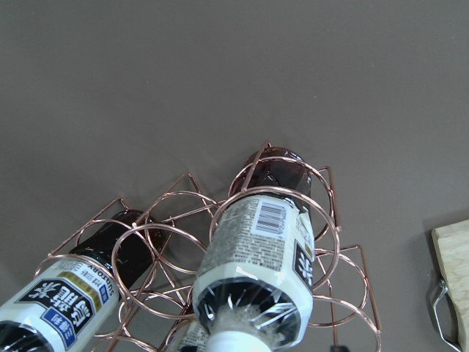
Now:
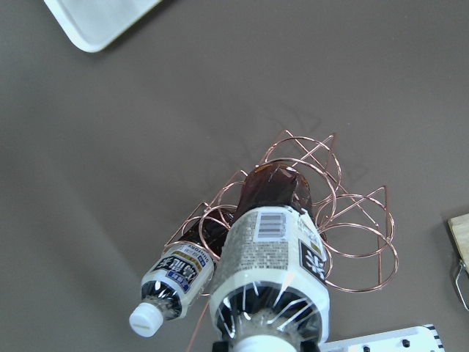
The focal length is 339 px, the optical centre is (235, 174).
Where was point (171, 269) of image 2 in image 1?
[53, 305]
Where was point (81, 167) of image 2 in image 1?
out of view
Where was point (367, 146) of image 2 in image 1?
[338, 134]
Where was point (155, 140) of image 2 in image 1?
[56, 117]
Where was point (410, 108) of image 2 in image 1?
[395, 87]
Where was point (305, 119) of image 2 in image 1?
[260, 96]
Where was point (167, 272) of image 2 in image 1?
[45, 310]
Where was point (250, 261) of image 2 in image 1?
moved
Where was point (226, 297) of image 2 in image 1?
moved
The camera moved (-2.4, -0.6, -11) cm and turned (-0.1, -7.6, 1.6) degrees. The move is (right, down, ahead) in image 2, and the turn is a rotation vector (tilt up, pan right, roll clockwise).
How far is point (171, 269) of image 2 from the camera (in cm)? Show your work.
In image 1: (53, 305)
Lens distortion: small
Without the rotation = (53, 305) rotated by (0.1, 7.6, -1.6) degrees = (111, 301)
Parallax in x = 111 - 171 = -60 px
Pixels from centre = 111 - 235 = -124 px
Depth = (focal length * move right - pixels from centre * move ahead) / parallax = (339 * (-2.4) - (-124) * (-11)) / (-60) = (-813.6 - 1364) / (-60) = -2177.6 / (-60) = 36.3 cm
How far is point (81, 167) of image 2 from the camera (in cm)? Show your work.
In image 1: out of view, so can't triangulate
Depth by eye ~ 52.1 cm
